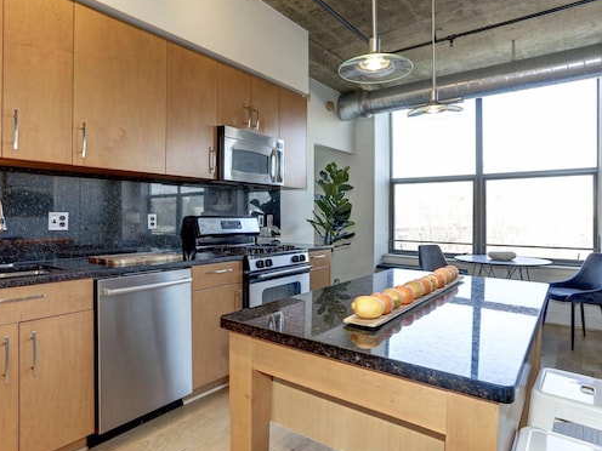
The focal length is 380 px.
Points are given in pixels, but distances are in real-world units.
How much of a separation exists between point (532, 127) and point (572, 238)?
4.57ft

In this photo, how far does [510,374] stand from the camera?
0.82m

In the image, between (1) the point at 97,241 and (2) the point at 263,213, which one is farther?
(2) the point at 263,213

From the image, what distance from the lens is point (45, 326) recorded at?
1.68 m

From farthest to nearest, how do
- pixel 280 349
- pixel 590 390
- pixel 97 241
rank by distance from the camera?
pixel 97 241
pixel 590 390
pixel 280 349

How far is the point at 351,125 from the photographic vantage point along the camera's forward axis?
218 inches

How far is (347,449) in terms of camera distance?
3.74 feet

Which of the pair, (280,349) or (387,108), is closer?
(280,349)

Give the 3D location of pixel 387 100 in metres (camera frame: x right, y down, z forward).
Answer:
(1.04, -1.53, 4.72)

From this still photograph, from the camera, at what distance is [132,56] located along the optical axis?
87.5 inches

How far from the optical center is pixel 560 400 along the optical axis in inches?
51.6

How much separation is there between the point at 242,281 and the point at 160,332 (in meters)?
0.73

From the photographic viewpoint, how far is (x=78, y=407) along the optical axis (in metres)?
1.82

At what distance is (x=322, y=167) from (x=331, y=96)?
3.60 feet

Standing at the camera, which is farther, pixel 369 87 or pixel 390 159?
pixel 390 159

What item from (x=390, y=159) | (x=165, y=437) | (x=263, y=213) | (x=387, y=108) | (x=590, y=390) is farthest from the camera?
(x=390, y=159)

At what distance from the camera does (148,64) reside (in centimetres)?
231

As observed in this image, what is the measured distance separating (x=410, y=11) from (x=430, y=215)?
118 inches

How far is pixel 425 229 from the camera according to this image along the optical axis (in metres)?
5.64

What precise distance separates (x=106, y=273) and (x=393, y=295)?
146 cm

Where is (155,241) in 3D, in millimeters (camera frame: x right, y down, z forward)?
(-1097, 123, 2818)

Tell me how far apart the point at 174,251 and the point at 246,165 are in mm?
890

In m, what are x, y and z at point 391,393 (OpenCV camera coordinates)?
(0.21, 0.39, 0.91)
